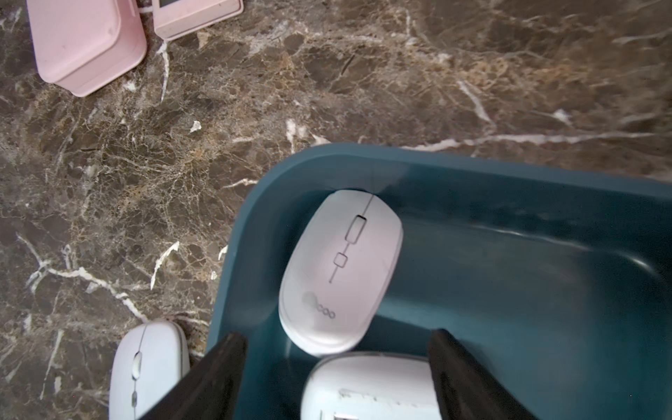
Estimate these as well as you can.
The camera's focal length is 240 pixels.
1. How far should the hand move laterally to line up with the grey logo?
14 mm to the left
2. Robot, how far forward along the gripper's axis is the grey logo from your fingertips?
33 mm
